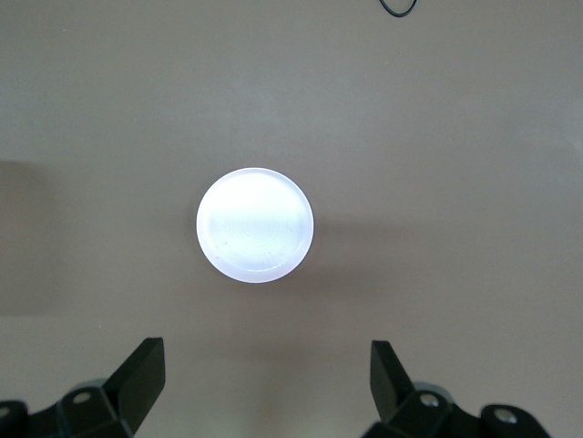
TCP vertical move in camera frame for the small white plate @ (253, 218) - Up
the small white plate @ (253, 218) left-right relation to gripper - Left
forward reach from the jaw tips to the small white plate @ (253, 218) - 0.403 m
